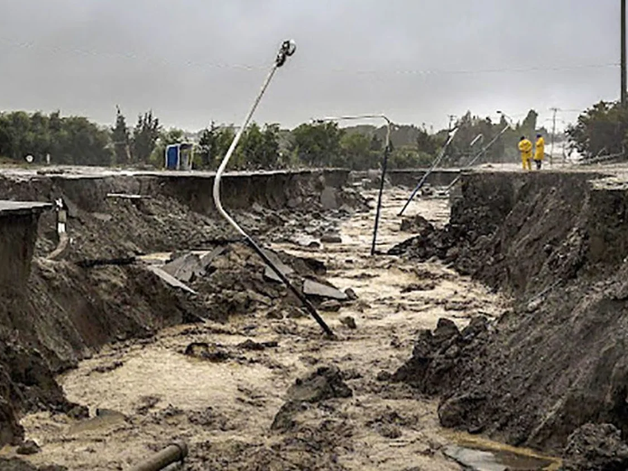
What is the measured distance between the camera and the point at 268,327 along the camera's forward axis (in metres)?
13.5

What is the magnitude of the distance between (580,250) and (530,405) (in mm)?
4032

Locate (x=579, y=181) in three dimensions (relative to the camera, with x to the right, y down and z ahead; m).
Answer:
(5.15, -1.05, 16.57)

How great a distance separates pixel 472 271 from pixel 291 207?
18.7 meters

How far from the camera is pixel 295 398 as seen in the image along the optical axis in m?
9.17

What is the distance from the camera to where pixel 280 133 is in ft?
199

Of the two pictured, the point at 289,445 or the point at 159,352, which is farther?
the point at 159,352

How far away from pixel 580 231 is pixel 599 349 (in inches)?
222

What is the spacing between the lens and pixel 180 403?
9.26 m

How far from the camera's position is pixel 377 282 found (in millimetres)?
19063

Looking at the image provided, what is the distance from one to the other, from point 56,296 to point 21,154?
1364 inches

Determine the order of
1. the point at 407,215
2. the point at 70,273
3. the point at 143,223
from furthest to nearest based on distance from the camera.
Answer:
the point at 407,215 → the point at 143,223 → the point at 70,273

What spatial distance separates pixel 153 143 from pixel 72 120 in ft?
20.8

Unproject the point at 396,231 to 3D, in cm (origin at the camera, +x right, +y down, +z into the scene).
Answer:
(314, -14, 3242)

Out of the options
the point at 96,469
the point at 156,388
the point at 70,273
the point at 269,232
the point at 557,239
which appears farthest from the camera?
the point at 269,232

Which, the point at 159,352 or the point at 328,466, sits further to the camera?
the point at 159,352

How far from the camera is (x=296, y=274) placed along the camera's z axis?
16951 mm

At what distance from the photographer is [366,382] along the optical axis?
1019 centimetres

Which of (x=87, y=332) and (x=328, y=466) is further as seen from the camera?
(x=87, y=332)

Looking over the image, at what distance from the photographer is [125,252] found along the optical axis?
16.4 m

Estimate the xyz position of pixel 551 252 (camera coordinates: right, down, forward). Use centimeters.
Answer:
(417, 29, 1496)

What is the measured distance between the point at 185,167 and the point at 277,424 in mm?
31242

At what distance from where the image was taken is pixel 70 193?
1826 centimetres
